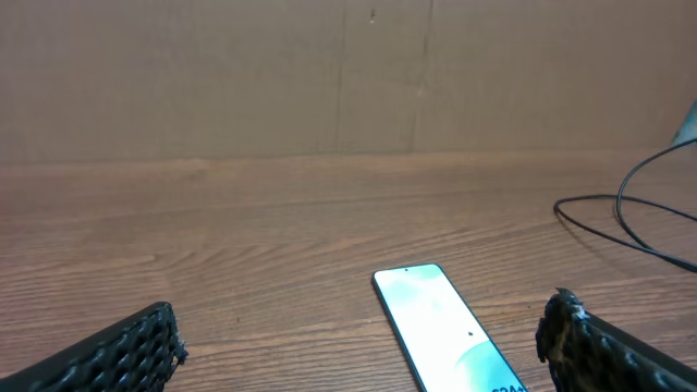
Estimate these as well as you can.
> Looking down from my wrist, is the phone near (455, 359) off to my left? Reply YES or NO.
NO.
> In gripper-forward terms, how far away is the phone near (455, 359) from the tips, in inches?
Around 4.9in.
